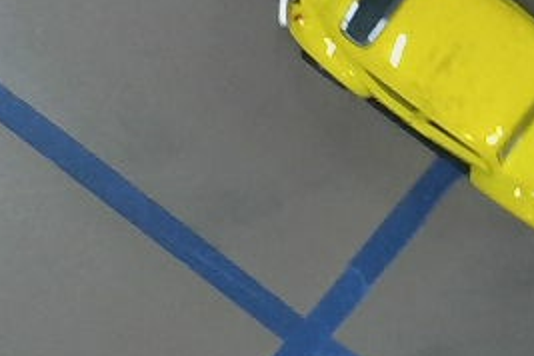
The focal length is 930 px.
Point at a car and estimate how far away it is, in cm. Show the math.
Location: (385, 11)
Endpoints: (416, 133), (515, 2)
Span in pixels = √((515 − 416)² + (133 − 2)²) = 164 px
Real span ≈ 4.3 cm
Depth = focal length × real span / span in pixels = 930 × 4.3 / 164 = 24.4 cm
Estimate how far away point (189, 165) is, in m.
0.287
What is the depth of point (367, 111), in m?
0.282
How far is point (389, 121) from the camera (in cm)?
28.3
